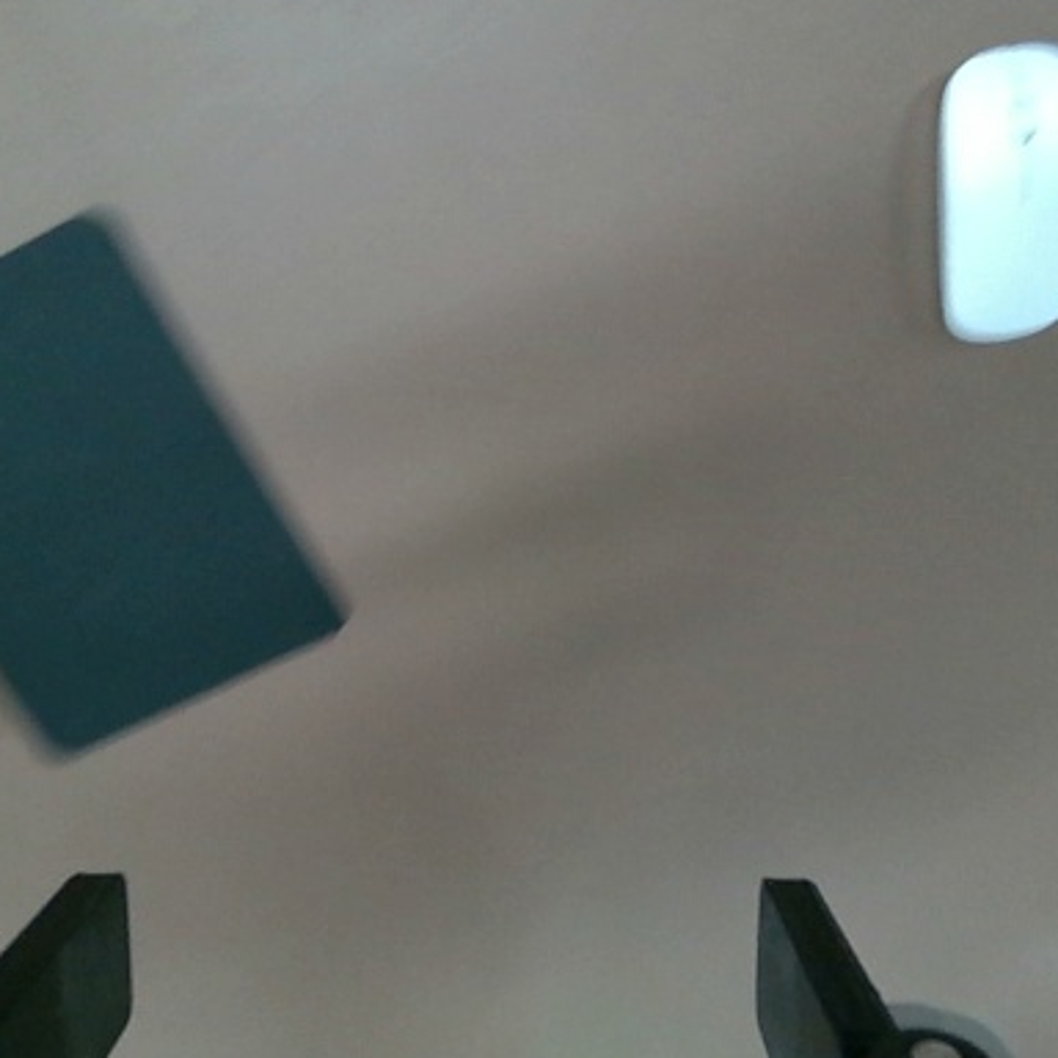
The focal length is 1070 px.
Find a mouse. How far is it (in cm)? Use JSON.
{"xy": [1015, 108], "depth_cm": 41.1}
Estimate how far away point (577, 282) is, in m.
0.44
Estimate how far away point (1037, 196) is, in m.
0.42
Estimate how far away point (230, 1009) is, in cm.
55.9
